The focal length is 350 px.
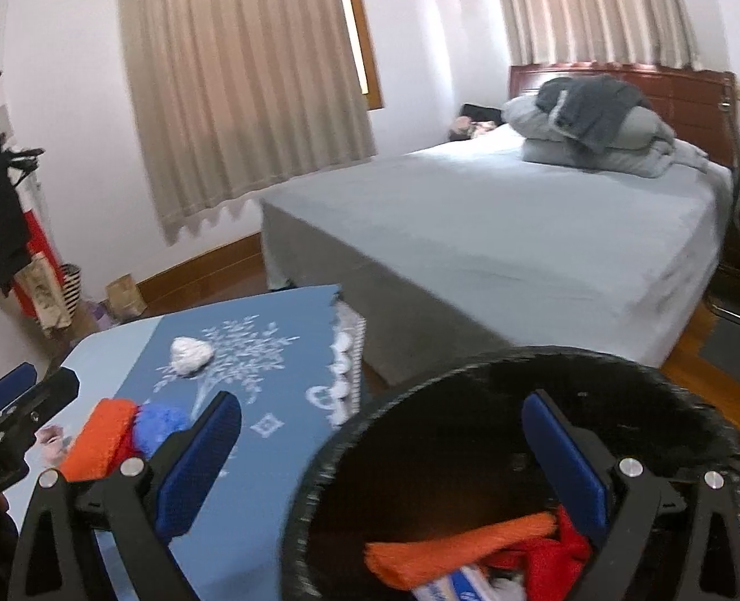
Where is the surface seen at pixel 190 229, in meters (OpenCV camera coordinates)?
(-1.141, -0.451, 1.959)

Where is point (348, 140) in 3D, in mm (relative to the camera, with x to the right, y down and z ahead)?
(-150, -1075, 2164)

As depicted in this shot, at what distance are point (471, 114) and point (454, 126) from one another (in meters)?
0.184

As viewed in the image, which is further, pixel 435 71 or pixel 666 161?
pixel 435 71

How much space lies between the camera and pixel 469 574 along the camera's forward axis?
201 mm

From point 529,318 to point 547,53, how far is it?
7.819 ft

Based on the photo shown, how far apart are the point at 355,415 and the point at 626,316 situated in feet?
1.364

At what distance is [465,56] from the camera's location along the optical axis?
2.381m

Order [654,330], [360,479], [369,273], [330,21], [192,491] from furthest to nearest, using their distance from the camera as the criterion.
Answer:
[330,21] > [369,273] > [654,330] > [360,479] > [192,491]

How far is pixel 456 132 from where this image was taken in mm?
2530

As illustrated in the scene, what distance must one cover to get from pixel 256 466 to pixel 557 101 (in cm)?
147.3

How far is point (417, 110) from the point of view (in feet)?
7.938

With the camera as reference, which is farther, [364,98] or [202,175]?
[364,98]

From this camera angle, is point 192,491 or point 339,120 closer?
point 192,491

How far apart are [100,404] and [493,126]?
2763 mm

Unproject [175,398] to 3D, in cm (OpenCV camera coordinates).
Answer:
(-23.2, 11.6, 35.5)

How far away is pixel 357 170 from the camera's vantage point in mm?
1595

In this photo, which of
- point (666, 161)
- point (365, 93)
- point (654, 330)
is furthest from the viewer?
point (365, 93)

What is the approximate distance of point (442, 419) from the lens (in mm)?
281

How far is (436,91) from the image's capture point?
242.9 centimetres

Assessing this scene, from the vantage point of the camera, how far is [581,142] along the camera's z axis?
100.5 centimetres

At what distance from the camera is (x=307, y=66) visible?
72.10 inches

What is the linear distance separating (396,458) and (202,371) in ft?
0.872
